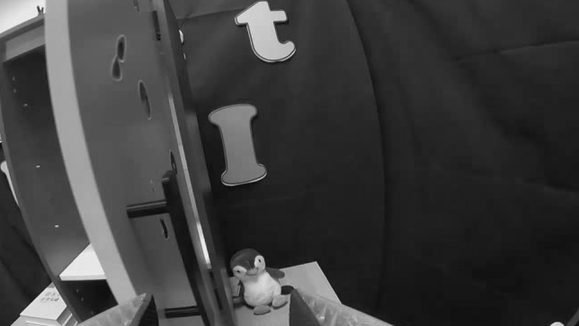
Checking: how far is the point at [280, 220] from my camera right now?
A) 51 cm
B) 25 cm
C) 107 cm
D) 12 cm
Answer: C)
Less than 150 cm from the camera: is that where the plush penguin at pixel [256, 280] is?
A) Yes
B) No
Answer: A)
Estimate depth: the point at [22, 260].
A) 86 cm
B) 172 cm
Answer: A)
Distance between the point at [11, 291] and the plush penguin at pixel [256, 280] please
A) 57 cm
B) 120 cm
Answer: B)
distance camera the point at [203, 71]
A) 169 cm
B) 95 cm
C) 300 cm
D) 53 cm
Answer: B)
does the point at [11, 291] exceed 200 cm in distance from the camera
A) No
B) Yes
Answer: A)
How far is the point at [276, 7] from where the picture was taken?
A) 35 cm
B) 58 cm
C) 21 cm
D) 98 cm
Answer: D)
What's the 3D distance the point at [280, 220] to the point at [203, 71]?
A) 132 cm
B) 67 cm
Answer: B)
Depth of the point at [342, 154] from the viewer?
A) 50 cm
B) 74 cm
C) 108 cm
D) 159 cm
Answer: C)
